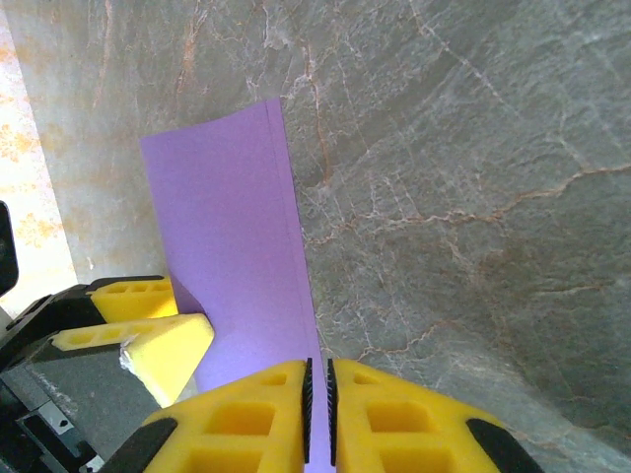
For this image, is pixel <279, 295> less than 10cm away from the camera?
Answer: No
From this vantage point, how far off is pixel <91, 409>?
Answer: Roughly 15.5cm
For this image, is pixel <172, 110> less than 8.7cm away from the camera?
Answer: No
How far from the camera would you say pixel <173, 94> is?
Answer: Roughly 19.4cm
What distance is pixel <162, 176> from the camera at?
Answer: Roughly 19.0cm
